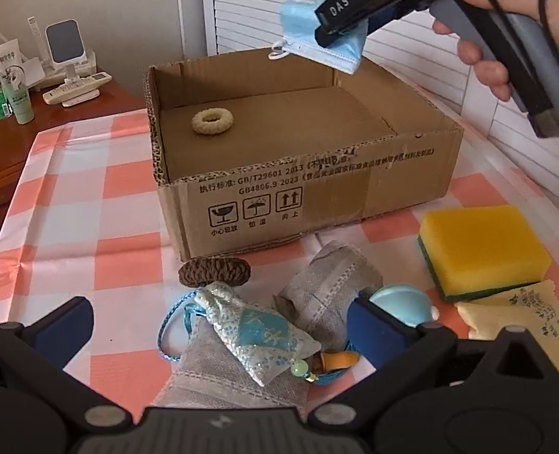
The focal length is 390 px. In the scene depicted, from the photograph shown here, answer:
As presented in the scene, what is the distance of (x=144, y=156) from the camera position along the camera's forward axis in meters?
0.40

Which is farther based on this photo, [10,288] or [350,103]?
[350,103]

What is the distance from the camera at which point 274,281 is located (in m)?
0.29

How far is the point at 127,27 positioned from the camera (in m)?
0.85

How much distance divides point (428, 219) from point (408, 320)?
0.11m

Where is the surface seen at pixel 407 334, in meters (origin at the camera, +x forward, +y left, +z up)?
(0.098, -0.035, -0.028)

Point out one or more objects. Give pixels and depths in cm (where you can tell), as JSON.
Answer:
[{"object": "brown scrunchie", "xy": [214, 273], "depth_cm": 24.7}, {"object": "blue-patterned sachet", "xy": [256, 334], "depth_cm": 21.4}, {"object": "yellow sponge", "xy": [485, 250], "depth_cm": 26.8}, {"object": "cream ring scrunchie", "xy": [213, 121]}, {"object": "yellow cloth", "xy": [529, 323]}]

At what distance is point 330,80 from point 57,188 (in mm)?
369

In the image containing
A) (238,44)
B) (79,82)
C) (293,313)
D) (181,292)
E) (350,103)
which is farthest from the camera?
(238,44)

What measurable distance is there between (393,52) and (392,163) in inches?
15.41

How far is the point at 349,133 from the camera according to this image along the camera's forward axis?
1.322 ft

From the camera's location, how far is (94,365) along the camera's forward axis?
22.7 centimetres

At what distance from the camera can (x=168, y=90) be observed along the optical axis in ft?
1.42

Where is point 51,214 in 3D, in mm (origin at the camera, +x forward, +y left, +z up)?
(325, 213, 10)

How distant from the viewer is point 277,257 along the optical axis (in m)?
0.30

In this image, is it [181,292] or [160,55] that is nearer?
[181,292]

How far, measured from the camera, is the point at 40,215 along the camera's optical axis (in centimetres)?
32.3

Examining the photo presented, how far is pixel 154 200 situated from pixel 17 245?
135 millimetres
